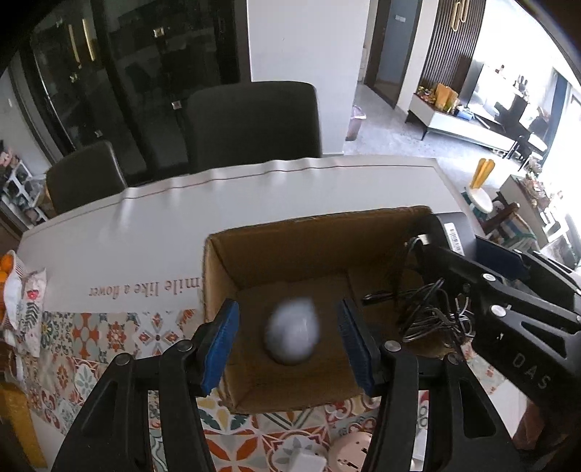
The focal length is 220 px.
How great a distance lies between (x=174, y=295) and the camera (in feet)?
0.993

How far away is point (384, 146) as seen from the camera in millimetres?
1644

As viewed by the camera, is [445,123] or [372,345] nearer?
[372,345]

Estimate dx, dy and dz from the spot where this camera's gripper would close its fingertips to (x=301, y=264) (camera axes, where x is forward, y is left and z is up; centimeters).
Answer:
(13.3, -1.7, 1.4)

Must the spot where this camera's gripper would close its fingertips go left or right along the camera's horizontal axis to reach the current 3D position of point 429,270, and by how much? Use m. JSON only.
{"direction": "right", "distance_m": 0.085}

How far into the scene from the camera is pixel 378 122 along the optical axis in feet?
6.143

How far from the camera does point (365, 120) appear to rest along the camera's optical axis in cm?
186.9

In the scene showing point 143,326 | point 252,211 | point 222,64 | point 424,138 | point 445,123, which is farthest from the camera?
point 424,138

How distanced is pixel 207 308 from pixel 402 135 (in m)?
2.301

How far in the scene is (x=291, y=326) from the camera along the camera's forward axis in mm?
263

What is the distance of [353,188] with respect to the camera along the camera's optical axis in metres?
0.414

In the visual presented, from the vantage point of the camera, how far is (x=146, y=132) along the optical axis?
41.82 inches

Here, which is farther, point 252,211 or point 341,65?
point 341,65

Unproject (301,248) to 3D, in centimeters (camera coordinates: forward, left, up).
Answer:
(23.4, -1.4, -0.2)

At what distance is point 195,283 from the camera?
314 millimetres

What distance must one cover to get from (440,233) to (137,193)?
1.739 feet

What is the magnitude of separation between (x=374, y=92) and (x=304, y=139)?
9.327 ft

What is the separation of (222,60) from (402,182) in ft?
3.509

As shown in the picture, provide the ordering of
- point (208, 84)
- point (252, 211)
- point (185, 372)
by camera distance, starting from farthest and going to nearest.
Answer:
point (208, 84) > point (252, 211) > point (185, 372)

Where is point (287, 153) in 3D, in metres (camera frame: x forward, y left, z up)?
(0.572, 0.003, 0.254)

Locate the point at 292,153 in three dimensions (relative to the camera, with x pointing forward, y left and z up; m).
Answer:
(0.573, -0.011, 0.255)

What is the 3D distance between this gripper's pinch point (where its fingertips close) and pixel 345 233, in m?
0.120

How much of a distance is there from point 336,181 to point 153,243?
0.364 meters

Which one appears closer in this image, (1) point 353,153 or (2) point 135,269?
(2) point 135,269

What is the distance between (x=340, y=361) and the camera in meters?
0.253

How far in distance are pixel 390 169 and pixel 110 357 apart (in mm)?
664

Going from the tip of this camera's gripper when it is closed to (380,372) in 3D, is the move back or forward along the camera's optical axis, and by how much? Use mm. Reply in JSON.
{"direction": "back", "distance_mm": 70}
